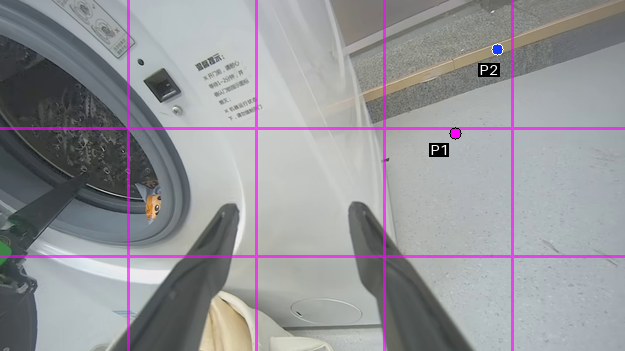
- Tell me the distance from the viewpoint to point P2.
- approximately 74.4cm
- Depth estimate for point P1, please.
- approximately 71.6cm
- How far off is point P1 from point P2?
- approximately 26.6cm
